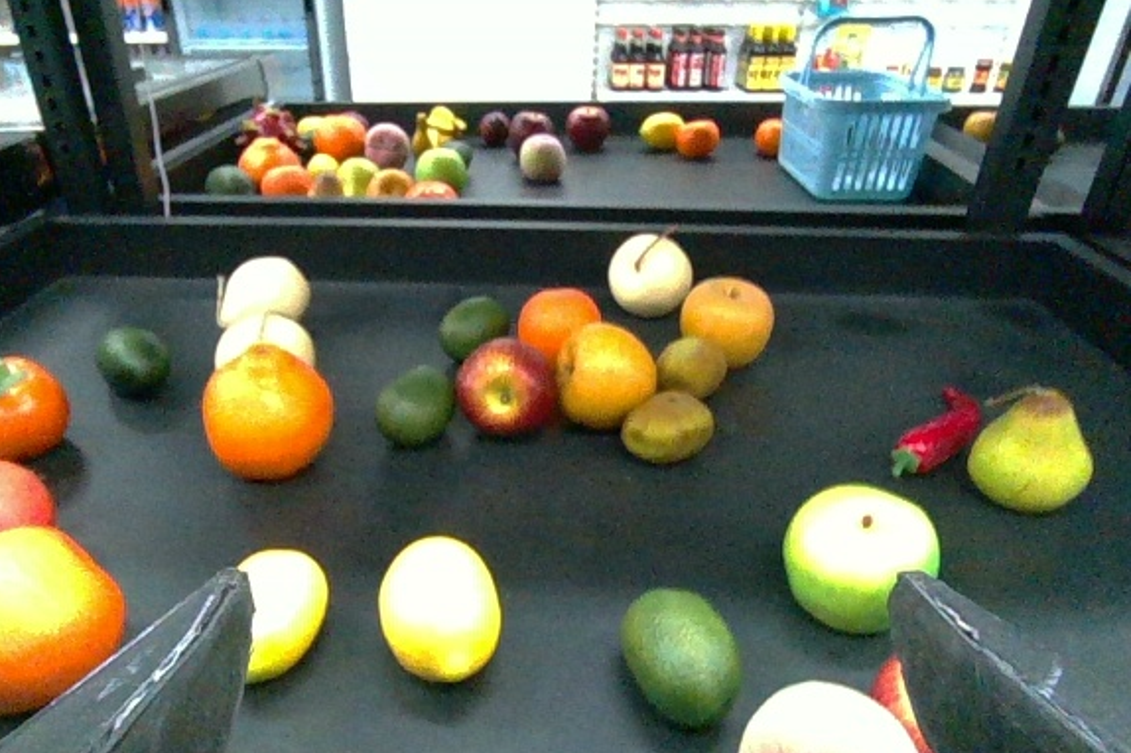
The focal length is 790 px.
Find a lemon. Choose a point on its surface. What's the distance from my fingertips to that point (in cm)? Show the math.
Where the fingertips would meet: pixel (561, 599), depth ~ 10.0 cm
Lemon: pixel (440, 608), depth ~ 42.7 cm
Forward = object depth - fingertip depth = 42.7 - 10.0 = 32.7 cm
Right of the fingertips ~ -4.0 cm
Down from the fingertips ~ 7.8 cm
Distance = sqrt(forward**2 + right**2 + down**2) = sqrt(32.7**2 + (-4.0)**2 + 7.8**2) = 33.9 cm
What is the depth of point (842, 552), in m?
0.456
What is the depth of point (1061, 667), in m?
0.079
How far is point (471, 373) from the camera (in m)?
0.670
